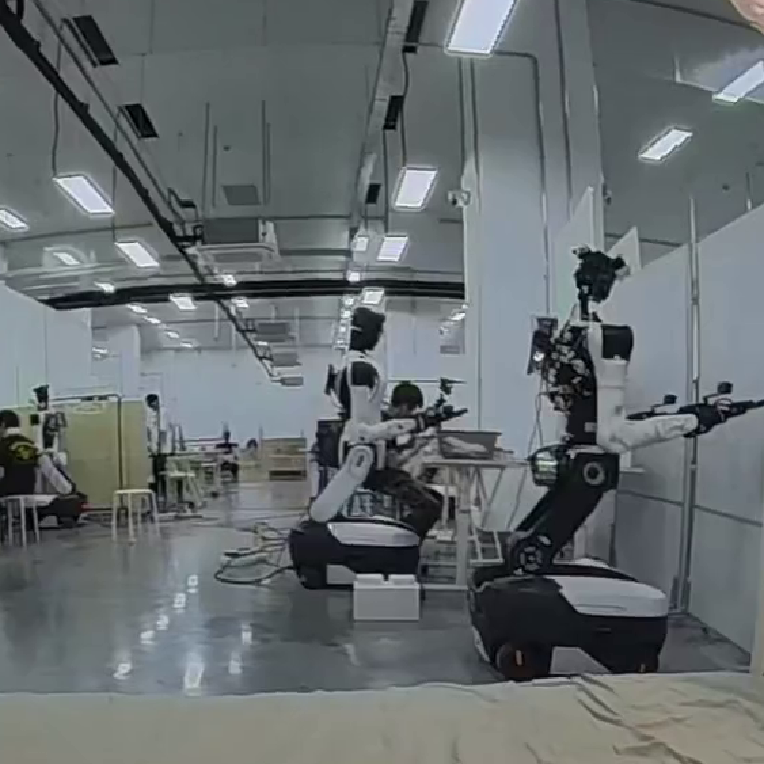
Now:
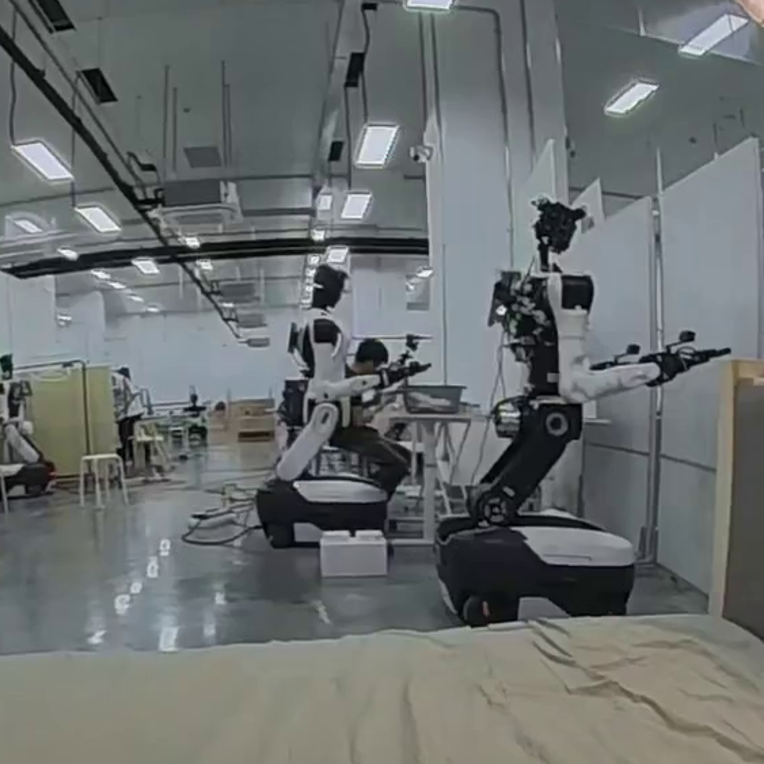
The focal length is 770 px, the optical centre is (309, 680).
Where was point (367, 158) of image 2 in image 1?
[404, 200]
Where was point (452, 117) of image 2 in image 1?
[490, 161]
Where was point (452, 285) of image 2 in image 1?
[487, 329]
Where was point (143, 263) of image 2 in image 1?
[179, 299]
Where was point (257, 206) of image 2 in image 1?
[294, 246]
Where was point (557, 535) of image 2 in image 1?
[591, 585]
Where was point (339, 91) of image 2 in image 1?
[378, 133]
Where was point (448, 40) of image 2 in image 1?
[487, 84]
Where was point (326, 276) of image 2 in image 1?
[363, 317]
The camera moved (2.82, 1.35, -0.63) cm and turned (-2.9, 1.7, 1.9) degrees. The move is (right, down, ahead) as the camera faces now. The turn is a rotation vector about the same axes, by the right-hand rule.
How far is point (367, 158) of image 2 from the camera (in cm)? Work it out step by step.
Match in image 1: (404, 200)
Lens distortion: too large to triangulate
Estimated depth ≈ 593.6 cm
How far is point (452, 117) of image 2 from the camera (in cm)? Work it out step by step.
Match in image 1: (490, 161)
Lens distortion: too large to triangulate
Estimated depth ≈ 484.0 cm
